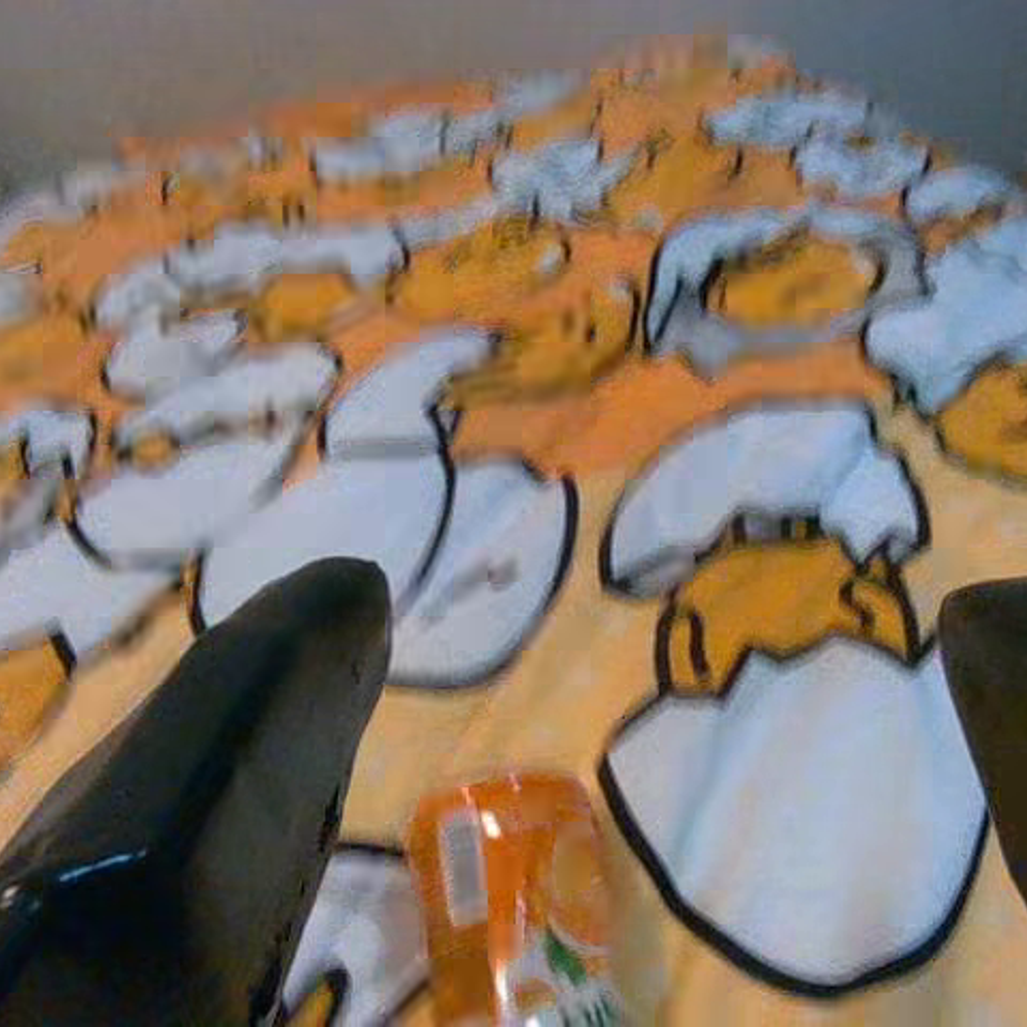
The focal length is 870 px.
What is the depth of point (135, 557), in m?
0.41
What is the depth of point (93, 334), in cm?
62.9
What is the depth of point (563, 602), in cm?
33.2
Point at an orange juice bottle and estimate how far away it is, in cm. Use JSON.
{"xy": [508, 865], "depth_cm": 22.1}
